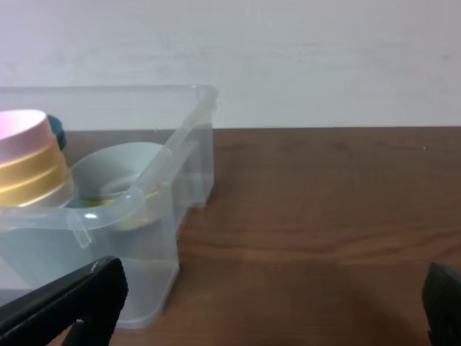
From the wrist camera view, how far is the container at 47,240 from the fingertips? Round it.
I'd put it at 18cm.
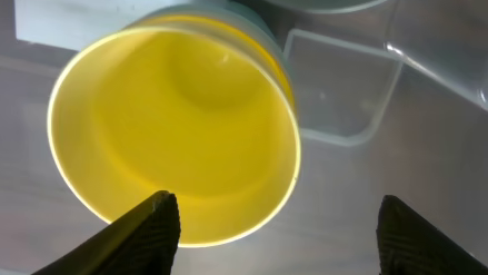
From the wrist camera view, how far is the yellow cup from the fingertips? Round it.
I'd put it at 10cm.
